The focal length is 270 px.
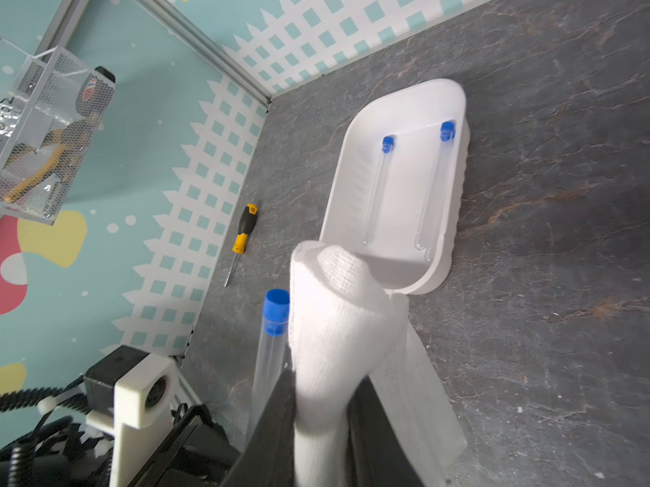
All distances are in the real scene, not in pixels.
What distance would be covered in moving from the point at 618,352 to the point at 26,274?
84.8cm

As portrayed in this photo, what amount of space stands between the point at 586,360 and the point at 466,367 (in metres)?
0.09

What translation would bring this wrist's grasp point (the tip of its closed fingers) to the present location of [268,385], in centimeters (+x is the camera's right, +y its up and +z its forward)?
(-3.3, -3.3, 7.3)

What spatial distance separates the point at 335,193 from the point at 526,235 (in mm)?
223

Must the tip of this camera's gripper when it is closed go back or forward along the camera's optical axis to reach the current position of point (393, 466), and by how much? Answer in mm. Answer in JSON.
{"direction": "back", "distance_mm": 37}

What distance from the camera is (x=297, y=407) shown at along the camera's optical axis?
7.8 centimetres

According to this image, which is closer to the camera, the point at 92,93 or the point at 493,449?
the point at 493,449

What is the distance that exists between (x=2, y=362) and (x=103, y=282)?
0.634 ft

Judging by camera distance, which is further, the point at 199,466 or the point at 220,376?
the point at 220,376

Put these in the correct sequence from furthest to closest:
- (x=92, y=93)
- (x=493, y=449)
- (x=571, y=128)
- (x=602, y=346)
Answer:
(x=92, y=93), (x=571, y=128), (x=493, y=449), (x=602, y=346)

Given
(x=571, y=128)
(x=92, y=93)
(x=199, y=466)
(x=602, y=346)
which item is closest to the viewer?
(x=199, y=466)

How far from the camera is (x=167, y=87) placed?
645mm

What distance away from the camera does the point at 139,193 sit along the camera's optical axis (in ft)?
2.05

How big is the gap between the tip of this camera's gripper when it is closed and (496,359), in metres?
0.24

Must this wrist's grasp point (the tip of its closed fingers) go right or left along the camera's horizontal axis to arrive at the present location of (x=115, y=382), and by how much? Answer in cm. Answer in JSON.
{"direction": "left", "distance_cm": 13.1}

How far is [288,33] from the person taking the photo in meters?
0.60

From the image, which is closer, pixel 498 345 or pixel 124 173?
pixel 498 345

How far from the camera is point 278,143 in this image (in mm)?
664

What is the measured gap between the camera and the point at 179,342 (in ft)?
2.38

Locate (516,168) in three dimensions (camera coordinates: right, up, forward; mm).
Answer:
(210, 77, 302)

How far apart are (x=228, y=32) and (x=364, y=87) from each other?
395mm

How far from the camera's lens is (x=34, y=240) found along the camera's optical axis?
1.674 ft

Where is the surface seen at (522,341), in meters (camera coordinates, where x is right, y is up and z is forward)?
(0.181, -0.084, 0.258)

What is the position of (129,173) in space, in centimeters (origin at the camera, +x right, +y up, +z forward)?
(-44.7, 14.9, 60.8)

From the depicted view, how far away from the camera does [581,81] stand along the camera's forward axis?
286 mm

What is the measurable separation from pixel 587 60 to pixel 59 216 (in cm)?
85.6

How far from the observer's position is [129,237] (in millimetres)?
619
